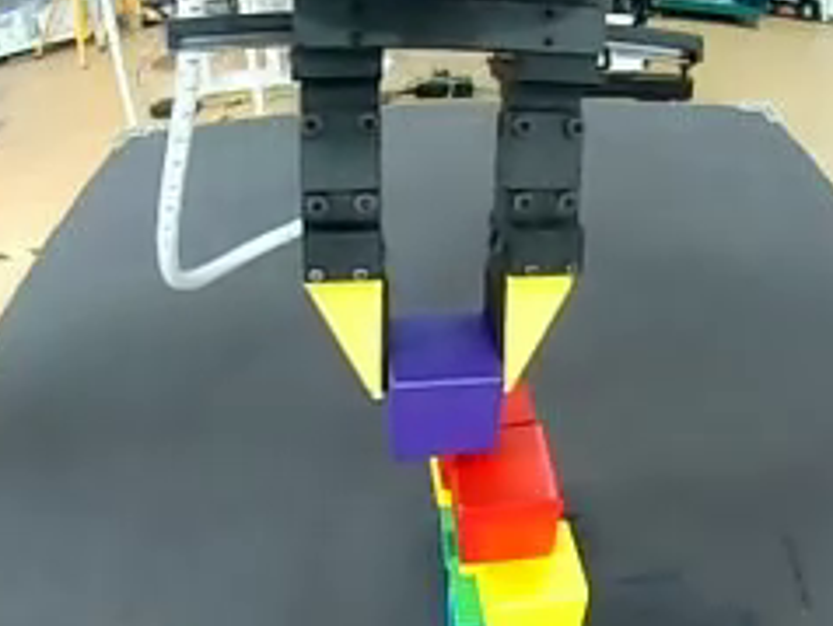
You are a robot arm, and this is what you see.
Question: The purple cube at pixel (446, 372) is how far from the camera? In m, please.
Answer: Roughly 0.199 m from the viewpoint.

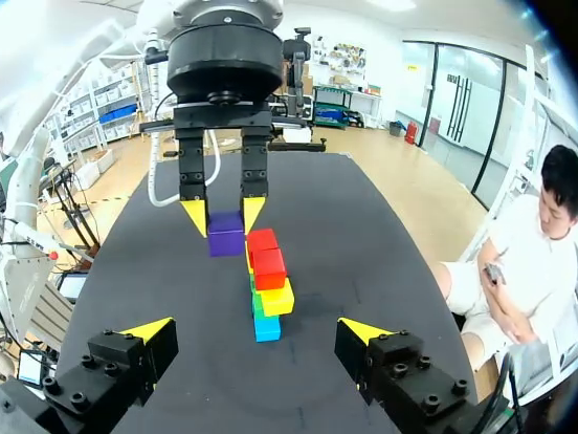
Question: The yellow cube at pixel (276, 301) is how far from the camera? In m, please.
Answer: Roughly 0.221 m from the viewpoint.

